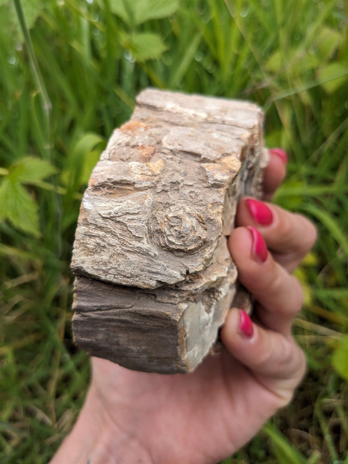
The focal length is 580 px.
A grasp on the fossilized wood specimen seen at (164, 230) requires a jaw opening of about fifty-five millimetres.
